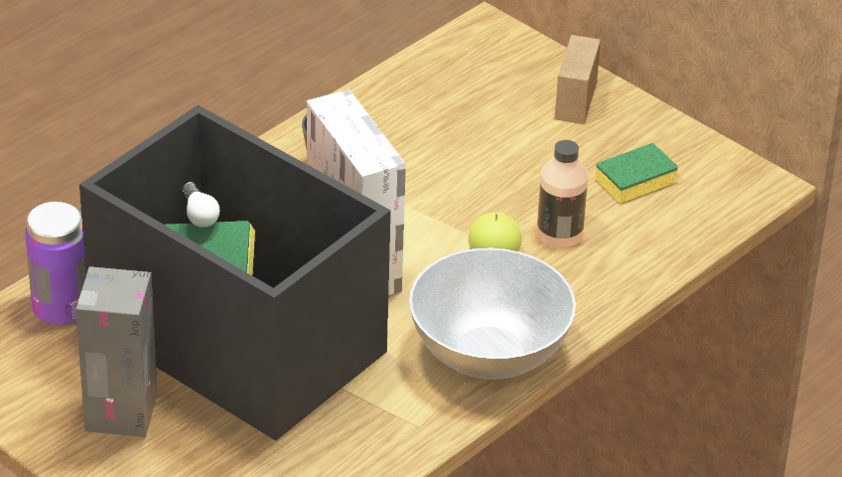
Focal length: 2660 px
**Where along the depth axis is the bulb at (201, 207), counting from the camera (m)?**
3.11 m

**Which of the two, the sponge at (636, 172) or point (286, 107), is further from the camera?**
Point (286, 107)

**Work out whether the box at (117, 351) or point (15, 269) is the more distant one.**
Point (15, 269)

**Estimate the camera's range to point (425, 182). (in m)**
3.44 m

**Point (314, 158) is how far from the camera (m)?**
3.26 m

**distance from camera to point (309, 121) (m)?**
3.24 m

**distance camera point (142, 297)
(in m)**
2.96 m

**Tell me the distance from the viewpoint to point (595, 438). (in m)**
4.05 m

